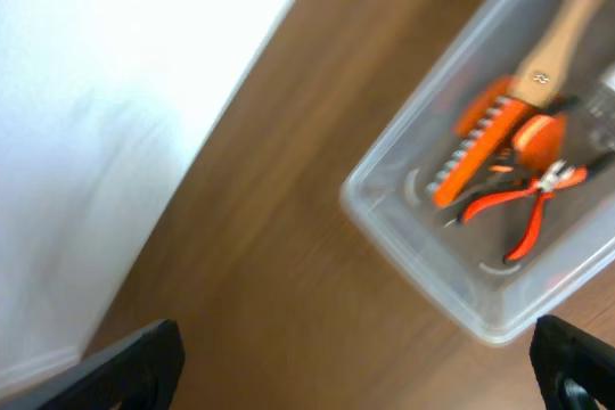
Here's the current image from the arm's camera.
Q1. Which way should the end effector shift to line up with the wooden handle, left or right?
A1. Right.

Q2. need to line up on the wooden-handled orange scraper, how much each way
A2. 149mm right, 14mm up.

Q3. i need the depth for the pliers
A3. About 332mm.

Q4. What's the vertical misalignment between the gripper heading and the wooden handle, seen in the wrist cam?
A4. 40mm up.

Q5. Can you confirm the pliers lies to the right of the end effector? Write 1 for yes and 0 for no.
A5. 1

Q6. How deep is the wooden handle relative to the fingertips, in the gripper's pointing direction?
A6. About 284mm.

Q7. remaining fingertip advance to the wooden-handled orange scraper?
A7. About 284mm.

